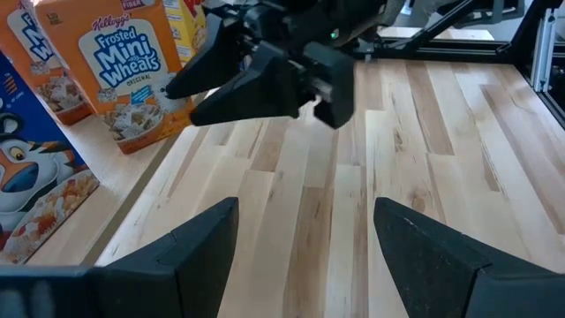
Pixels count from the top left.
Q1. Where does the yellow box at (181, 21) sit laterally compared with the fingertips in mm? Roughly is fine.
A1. left: 127

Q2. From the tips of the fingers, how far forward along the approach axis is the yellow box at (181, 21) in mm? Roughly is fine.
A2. 256

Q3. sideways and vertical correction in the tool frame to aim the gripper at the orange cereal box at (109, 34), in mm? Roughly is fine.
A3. left: 139, then up: 72

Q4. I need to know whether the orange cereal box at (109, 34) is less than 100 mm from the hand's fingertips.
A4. Nope

